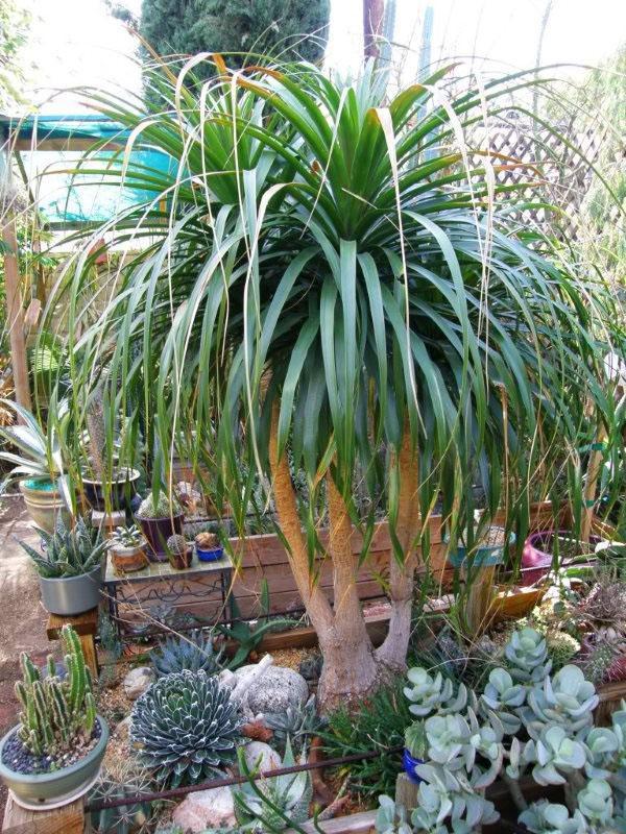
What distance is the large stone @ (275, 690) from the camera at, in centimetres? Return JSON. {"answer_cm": 244.9}
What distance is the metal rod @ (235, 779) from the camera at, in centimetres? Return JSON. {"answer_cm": 194.0}
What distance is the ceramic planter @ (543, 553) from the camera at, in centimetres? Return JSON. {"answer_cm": 302.1}
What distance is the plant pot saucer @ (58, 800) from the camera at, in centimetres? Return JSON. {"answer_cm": 185.7}
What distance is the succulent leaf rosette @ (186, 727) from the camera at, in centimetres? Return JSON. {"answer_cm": 218.1}
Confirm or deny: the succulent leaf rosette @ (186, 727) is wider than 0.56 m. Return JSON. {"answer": false}
